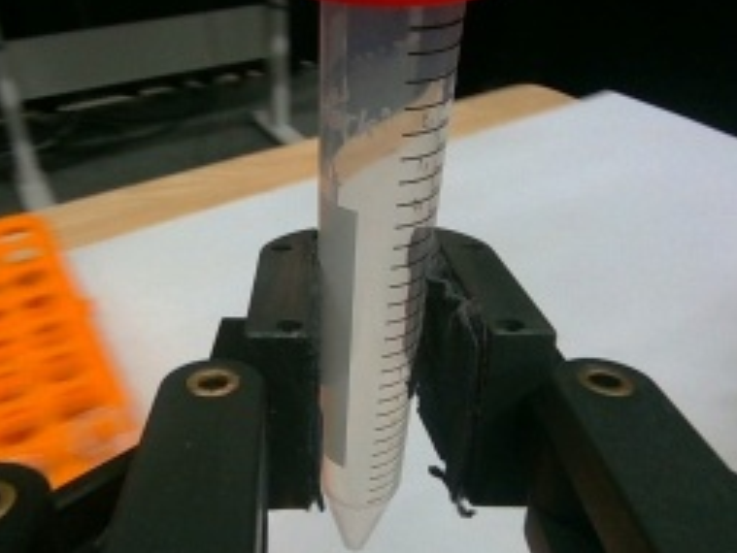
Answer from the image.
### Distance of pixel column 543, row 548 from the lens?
It's roughly 7.4 centimetres from the lens.

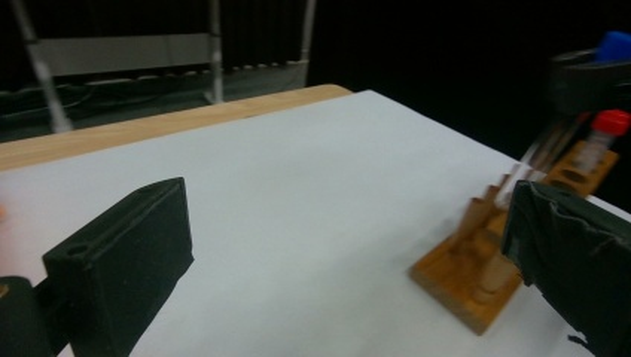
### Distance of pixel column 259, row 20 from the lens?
It's roughly 224.1 centimetres from the lens.

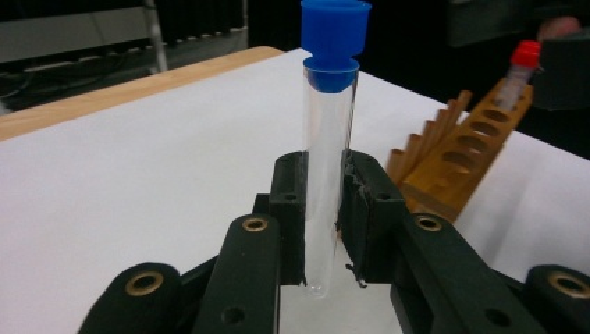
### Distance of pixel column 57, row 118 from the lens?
It's roughly 37.1 centimetres from the lens.

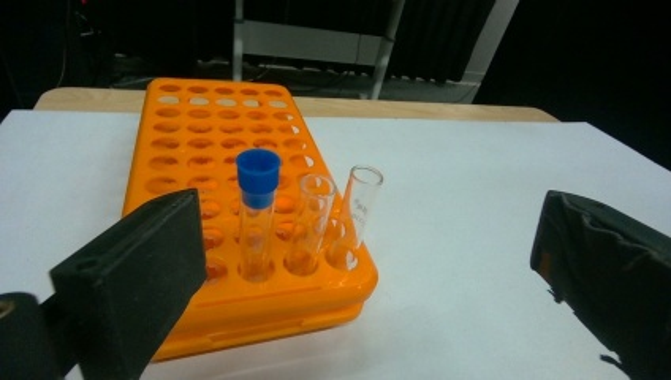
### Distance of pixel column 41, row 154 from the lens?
It's roughly 26.8 centimetres from the lens.

